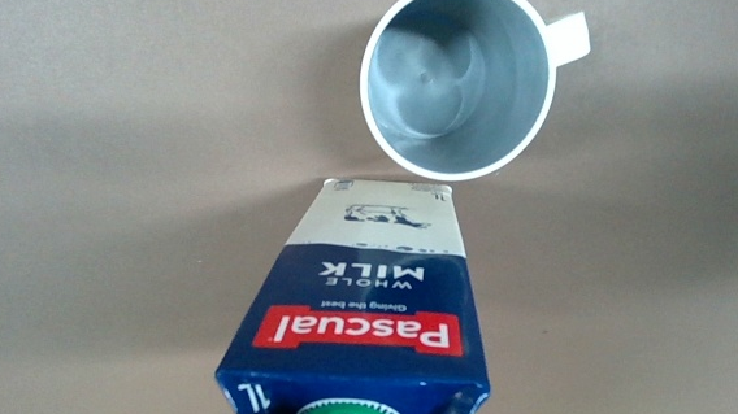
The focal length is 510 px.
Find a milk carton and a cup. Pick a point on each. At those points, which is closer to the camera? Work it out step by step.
Milk carton: at (352, 373), depth ≈ 12.0 cm
Cup: at (461, 59), depth ≈ 29.2 cm
Comparison: 12.0 < 29.2
Closer: milk carton
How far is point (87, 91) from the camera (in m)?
0.285
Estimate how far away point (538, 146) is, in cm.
31.7
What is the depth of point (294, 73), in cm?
29.0
